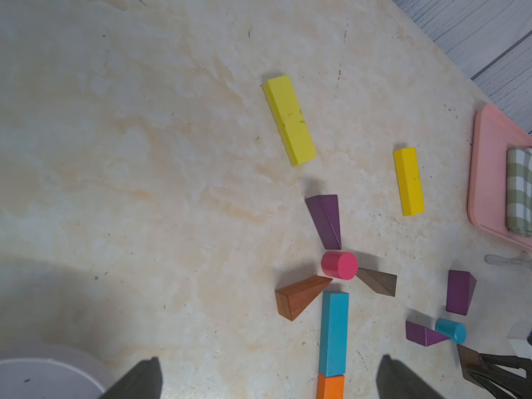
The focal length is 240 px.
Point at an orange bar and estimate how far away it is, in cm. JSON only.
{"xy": [330, 385], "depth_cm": 28.1}
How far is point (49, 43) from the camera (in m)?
0.19
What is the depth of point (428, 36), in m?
0.41
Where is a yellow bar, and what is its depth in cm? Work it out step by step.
Pixel: (279, 92)
Edges: (277, 124), (302, 115)
Apparent size = sqrt((302 - 277)**2 + (124 - 115)**2) = 27 px
Physical size ~ 3.1 cm
Distance = focal length * physical size / apparent size = 240 * 3.1 / 27 = 27.6 cm
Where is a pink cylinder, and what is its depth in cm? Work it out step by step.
Pixel: (339, 263)
Edges: (321, 263), (358, 267)
Apparent size = sqrt((358 - 321)**2 + (267 - 263)**2) = 37 px
Physical size ~ 4.1 cm
Distance = focal length * physical size / apparent size = 240 * 4.1 / 37 = 26.6 cm
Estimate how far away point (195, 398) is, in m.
0.23
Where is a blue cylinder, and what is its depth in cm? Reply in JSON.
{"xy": [448, 327], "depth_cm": 36.5}
